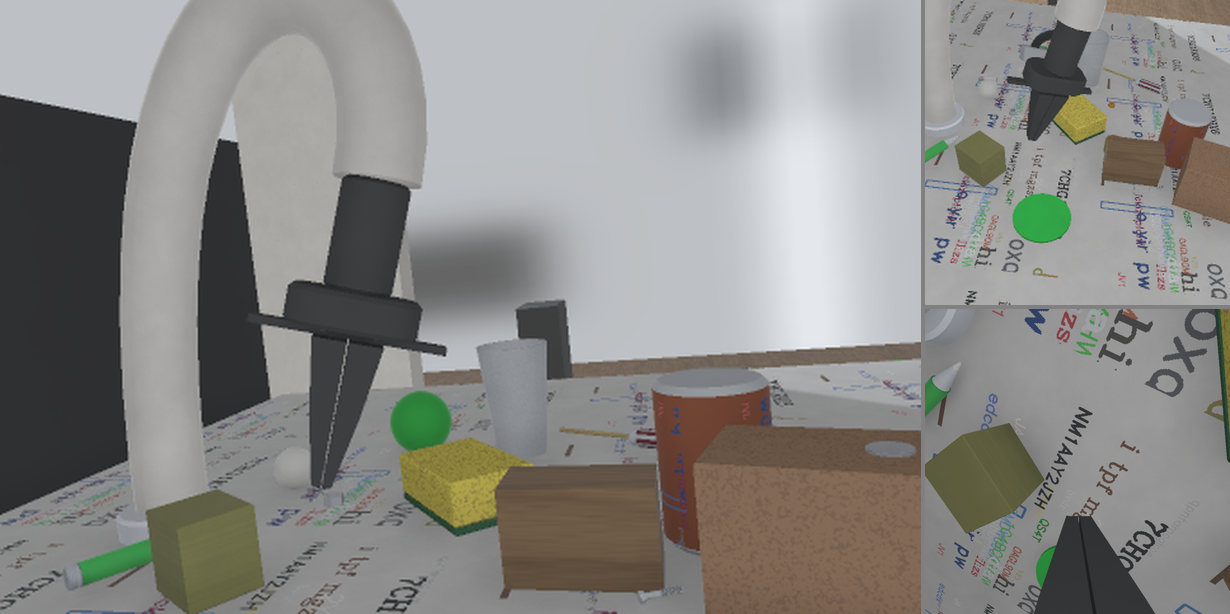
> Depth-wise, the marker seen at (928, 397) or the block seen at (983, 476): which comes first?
The block is closer to the camera.
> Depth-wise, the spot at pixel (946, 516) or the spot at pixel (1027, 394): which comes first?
The spot at pixel (1027, 394) is closer to the camera.
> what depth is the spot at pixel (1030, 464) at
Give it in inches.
The spot at pixel (1030, 464) sits about 6.8 inches away.
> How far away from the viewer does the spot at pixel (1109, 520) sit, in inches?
7.2 inches from the camera.
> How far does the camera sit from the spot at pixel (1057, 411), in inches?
6.4 inches or so.
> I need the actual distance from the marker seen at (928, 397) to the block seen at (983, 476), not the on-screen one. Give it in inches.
The distance is about 4.1 inches.
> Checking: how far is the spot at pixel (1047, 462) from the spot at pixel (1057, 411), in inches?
About 1.8 inches apart.
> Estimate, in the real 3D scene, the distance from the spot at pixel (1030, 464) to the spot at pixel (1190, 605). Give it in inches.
They're about 7.6 inches apart.
